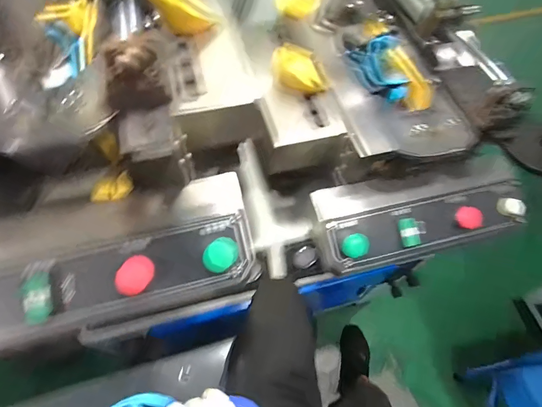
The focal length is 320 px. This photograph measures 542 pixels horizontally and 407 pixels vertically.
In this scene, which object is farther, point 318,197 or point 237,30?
point 237,30

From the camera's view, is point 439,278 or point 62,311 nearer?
point 62,311

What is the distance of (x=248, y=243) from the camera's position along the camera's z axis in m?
0.454

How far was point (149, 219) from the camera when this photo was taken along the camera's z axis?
1.473 ft

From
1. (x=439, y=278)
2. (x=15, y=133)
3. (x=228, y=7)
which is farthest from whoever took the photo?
(x=439, y=278)

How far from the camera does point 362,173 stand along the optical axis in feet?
1.996

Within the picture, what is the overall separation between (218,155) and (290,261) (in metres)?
0.298

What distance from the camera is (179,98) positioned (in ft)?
1.433

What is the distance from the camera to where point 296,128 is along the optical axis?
1.862 feet

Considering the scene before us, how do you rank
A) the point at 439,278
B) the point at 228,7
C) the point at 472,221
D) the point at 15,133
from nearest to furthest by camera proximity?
1. the point at 15,133
2. the point at 472,221
3. the point at 228,7
4. the point at 439,278

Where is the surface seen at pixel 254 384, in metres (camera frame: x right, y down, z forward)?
(-0.027, 0.290, 0.506)

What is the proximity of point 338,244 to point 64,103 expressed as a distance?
0.460 m

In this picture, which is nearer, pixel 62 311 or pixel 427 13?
pixel 62 311

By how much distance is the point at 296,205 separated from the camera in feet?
2.439

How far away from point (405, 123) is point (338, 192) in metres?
0.170

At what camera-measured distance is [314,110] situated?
600 millimetres

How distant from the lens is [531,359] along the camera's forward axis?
3.944 feet

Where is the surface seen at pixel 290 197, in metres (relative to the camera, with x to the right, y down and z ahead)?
(0.045, -0.014, 0.753)

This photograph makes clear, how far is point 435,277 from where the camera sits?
1.341 m

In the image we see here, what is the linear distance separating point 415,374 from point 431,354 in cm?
12.2

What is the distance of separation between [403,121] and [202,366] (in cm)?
58.9

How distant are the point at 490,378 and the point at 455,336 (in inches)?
6.61

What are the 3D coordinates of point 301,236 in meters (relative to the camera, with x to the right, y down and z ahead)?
(0.069, 0.075, 0.717)
